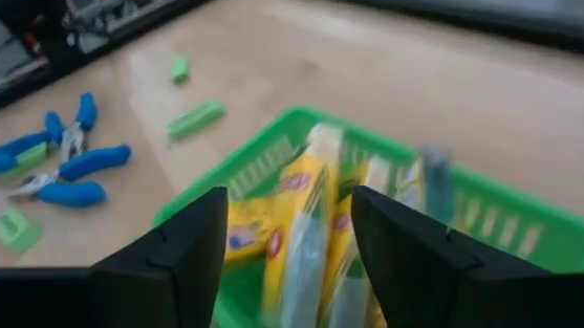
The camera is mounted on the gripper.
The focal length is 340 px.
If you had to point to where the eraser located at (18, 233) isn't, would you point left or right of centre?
Right.
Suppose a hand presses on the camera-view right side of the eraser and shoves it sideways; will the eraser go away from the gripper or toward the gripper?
Away from the gripper.
